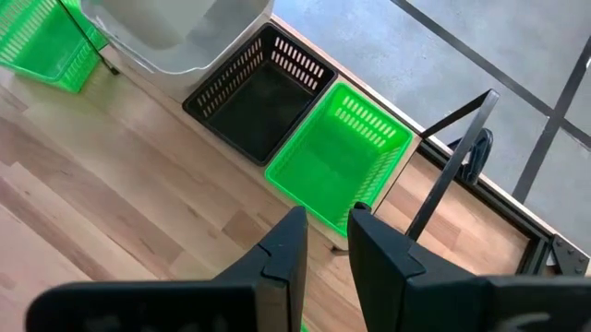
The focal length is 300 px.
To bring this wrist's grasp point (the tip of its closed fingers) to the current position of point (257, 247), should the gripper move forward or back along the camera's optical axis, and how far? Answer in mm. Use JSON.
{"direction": "back", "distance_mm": 37}

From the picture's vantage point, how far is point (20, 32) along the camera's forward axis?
1.368 feet

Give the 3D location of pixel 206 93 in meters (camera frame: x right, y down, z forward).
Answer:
(-0.119, -0.094, 0.383)

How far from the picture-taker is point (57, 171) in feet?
1.245

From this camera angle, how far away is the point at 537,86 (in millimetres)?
1811

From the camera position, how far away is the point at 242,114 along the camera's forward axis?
1.438ft

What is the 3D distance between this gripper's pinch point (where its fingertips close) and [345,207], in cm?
31.0

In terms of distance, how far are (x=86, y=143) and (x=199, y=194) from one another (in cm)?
16.3

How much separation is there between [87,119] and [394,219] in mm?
451

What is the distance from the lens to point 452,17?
184.6 centimetres

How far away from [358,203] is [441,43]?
69.97 inches

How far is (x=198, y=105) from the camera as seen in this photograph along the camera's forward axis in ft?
1.261

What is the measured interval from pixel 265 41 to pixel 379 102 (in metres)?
0.198

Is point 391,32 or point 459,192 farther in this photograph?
point 391,32

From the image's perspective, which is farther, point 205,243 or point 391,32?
point 391,32

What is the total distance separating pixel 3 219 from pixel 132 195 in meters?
0.141

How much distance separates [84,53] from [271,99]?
261mm

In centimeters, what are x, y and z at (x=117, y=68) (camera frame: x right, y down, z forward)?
(-26.1, -14.1, 42.7)

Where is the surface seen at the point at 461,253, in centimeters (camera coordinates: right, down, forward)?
(24.1, 12.8, 44.4)

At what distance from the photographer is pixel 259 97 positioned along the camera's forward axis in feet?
1.482

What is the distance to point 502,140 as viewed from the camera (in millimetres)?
1629

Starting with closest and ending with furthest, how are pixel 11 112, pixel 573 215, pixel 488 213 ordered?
pixel 11 112
pixel 488 213
pixel 573 215

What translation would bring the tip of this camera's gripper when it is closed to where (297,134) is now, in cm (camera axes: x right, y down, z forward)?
(-1.3, -5.9, 26.3)

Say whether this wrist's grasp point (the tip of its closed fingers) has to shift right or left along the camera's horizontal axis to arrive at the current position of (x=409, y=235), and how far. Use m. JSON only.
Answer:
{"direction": "right", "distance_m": 0.078}

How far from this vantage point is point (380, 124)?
39.4 centimetres

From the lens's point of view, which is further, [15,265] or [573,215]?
[573,215]

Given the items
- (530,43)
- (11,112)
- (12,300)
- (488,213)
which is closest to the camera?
(12,300)
